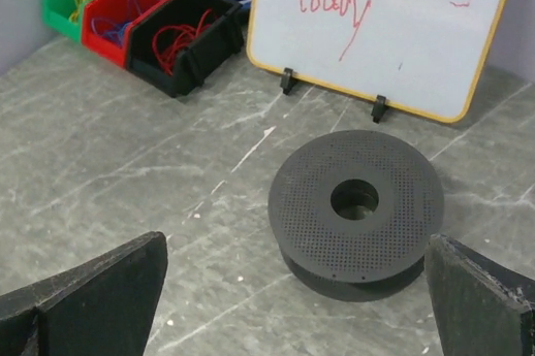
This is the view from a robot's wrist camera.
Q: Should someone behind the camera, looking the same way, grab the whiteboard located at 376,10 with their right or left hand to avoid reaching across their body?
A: right
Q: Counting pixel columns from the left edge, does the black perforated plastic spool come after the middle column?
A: yes
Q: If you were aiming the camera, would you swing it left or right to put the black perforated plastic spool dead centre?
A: right
